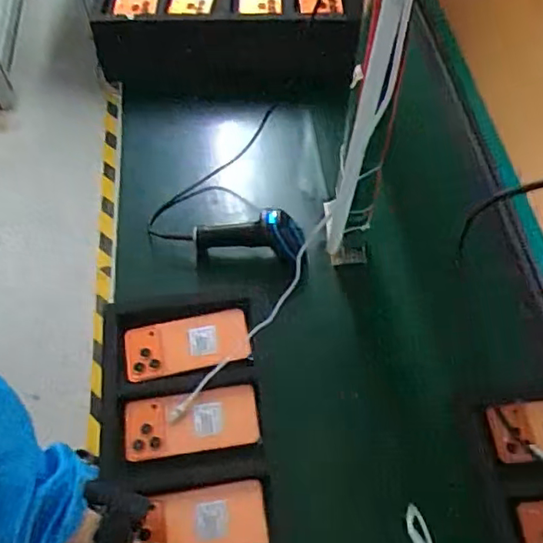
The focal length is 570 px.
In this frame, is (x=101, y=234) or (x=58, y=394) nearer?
(x=58, y=394)

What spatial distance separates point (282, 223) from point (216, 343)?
21.3 cm

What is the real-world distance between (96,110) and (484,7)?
5.099 ft

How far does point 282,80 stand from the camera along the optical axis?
1090mm

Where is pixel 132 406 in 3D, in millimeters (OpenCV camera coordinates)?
(-175, 170, 717)

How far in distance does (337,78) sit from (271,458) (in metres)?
0.70

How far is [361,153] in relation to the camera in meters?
0.77

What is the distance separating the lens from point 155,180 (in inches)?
41.03

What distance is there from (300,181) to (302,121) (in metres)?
0.15

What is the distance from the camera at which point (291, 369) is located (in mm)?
749

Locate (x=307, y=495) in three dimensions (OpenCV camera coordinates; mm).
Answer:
(42, 263, 667)

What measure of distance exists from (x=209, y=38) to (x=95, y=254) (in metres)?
0.96

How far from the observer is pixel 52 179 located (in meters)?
2.10

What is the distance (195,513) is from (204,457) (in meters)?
0.07

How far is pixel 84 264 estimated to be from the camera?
1.81m

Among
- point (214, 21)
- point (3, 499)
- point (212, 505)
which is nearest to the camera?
point (3, 499)

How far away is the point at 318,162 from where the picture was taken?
109.5 cm

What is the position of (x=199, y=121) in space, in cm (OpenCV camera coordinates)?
(-14.2, -29.6, 112.4)

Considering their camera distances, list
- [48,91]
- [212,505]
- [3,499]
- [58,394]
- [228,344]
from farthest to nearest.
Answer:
[48,91] → [58,394] → [228,344] → [212,505] → [3,499]

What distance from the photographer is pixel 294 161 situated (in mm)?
1071

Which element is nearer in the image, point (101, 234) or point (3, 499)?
point (3, 499)

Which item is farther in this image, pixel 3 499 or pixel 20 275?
pixel 20 275

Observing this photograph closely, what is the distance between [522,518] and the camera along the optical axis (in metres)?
0.68
